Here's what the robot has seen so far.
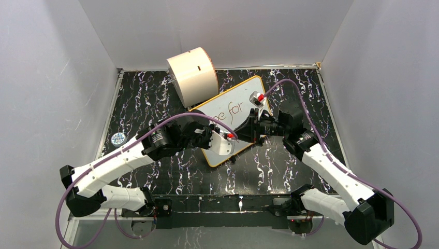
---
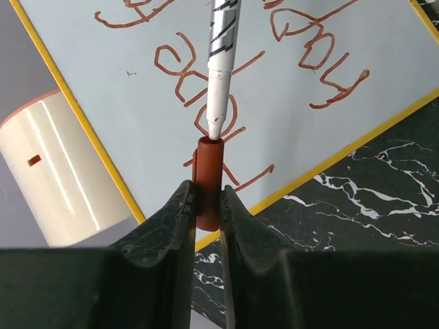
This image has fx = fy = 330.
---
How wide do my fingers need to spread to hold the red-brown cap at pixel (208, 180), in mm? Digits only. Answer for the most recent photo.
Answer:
10
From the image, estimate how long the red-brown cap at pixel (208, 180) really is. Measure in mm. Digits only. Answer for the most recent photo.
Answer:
39
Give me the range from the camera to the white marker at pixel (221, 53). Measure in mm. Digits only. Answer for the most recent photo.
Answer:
117
